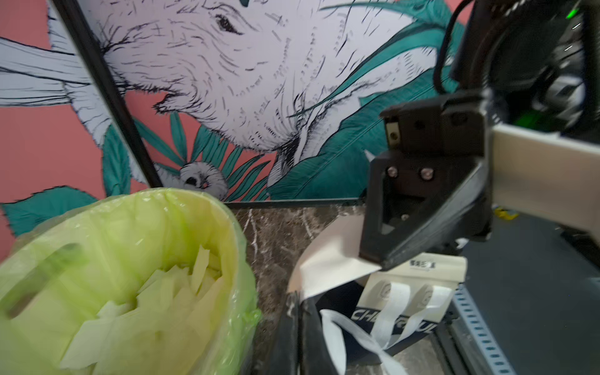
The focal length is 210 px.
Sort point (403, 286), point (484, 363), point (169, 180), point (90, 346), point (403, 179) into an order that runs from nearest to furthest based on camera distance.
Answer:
point (403, 179), point (403, 286), point (90, 346), point (484, 363), point (169, 180)

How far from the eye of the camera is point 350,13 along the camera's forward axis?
1.496 feet

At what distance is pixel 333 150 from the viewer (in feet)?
2.179

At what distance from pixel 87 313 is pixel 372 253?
0.423m

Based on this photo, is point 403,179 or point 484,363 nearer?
point 403,179

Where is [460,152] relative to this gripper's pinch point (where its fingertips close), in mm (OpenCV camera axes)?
(97, -67, 28)

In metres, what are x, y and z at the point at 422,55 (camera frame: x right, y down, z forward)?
(0.312, -0.289, 0.514)

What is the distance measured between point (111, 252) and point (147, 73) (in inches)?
16.43

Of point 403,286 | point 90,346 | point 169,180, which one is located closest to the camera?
point 403,286

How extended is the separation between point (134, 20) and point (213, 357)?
24.42 inches

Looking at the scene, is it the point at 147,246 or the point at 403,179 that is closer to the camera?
the point at 403,179

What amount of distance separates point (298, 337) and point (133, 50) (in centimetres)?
66.4

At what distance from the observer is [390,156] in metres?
0.155

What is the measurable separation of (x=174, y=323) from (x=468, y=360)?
545mm

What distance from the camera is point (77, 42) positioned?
0.460 metres

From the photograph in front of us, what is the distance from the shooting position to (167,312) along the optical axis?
1.118 ft

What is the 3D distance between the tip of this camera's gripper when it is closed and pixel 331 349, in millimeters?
165

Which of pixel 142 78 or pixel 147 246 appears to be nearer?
pixel 147 246

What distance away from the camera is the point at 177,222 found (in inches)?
13.63

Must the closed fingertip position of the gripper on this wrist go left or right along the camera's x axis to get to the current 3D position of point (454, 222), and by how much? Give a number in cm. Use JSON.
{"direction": "right", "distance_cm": 8.9}

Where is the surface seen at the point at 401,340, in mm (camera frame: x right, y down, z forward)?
(163, 226, 321)

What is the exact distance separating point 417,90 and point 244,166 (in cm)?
54.3

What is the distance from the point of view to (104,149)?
0.536m

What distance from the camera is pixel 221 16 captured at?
18.01 inches

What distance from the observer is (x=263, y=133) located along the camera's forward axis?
0.624 m

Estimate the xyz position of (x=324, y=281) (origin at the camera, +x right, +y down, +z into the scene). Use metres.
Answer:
(0.016, 0.048, 0.109)

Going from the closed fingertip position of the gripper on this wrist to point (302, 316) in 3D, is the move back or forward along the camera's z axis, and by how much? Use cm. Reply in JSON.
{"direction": "back", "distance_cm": 1.8}
